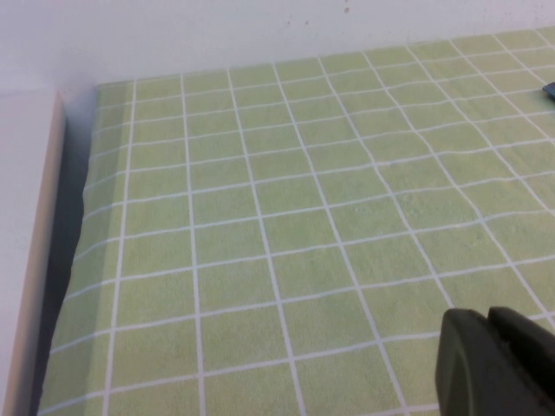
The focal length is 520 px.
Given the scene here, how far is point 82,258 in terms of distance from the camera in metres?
0.38

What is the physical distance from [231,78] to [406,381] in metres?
0.41

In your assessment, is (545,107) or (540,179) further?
(545,107)

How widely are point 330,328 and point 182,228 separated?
14.4 cm

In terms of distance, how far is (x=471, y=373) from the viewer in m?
0.09

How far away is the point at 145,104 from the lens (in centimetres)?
55.6

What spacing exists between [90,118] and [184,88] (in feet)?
0.41

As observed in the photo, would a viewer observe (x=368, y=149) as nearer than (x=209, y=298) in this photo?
No

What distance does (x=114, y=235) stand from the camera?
0.39m

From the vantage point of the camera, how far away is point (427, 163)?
44.6cm

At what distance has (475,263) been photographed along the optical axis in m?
0.35

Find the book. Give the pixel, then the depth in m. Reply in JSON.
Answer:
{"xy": [550, 90], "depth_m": 0.519}

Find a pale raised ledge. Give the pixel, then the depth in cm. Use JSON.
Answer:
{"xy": [25, 252], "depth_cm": 39.5}

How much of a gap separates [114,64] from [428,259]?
0.41m

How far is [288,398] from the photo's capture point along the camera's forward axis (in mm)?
282

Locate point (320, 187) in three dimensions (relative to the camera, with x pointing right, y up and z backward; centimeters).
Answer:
(3.8, 2.3, -42.7)

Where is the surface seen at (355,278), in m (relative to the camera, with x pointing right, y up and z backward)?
(0.054, -0.042, -0.346)

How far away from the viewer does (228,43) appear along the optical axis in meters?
0.59

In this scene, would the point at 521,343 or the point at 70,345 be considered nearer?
the point at 521,343
